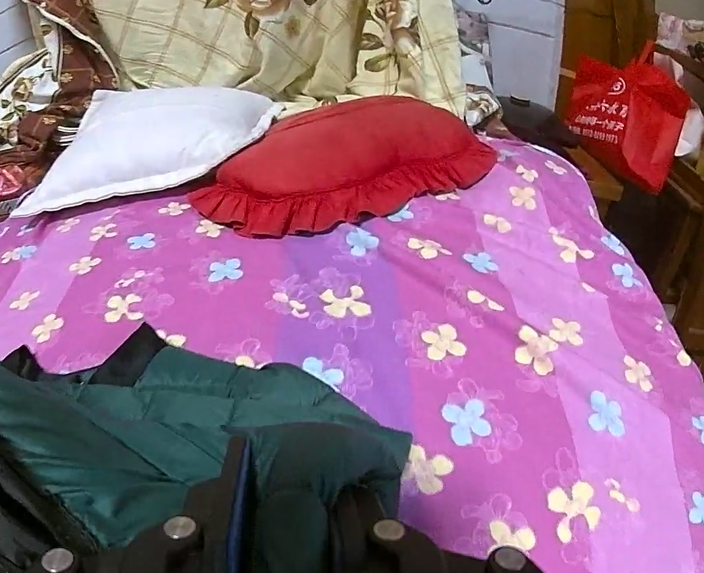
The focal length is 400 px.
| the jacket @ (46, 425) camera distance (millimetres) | 125 |
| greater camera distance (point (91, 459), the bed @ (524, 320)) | bed @ (524, 320) |
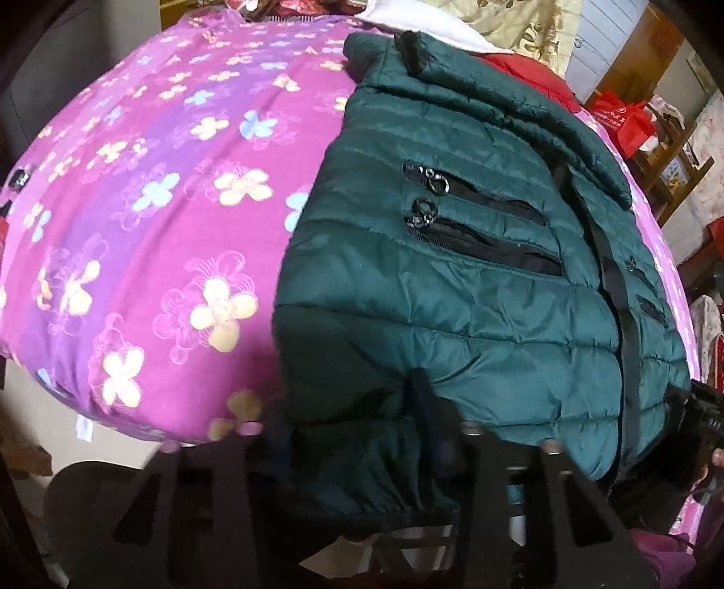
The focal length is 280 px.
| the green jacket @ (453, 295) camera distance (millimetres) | 124 |
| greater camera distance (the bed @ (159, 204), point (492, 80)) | point (492, 80) |
